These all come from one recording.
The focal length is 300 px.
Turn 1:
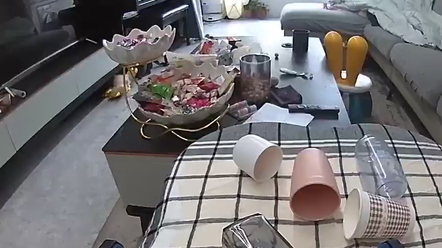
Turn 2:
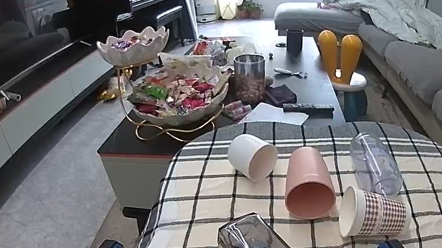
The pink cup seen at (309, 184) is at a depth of 44 cm.
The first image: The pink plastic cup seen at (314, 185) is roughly 7 cm across.
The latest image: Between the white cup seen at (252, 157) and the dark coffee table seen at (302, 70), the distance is 87 cm.
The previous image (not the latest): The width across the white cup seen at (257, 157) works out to 9 cm.
